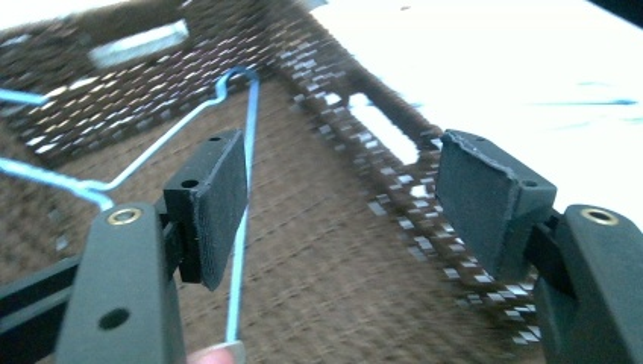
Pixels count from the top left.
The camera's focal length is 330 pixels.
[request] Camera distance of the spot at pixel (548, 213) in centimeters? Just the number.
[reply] 7.9
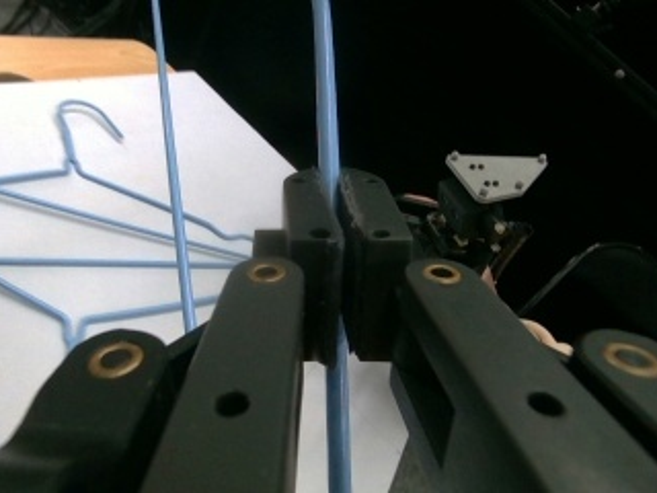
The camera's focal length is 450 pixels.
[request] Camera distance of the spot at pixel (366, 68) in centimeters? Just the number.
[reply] 115.5
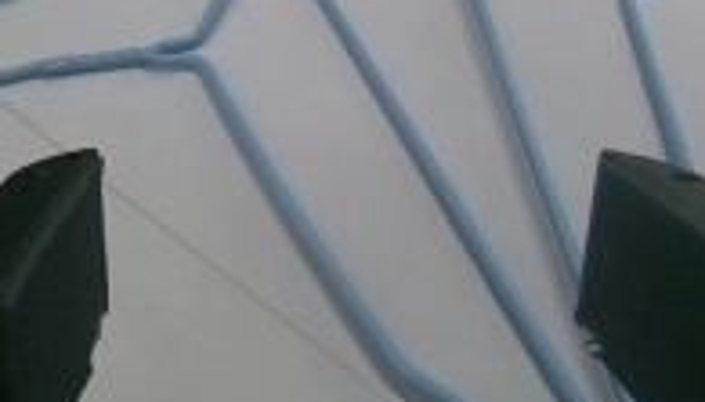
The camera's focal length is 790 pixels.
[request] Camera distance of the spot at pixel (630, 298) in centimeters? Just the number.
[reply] 9.8
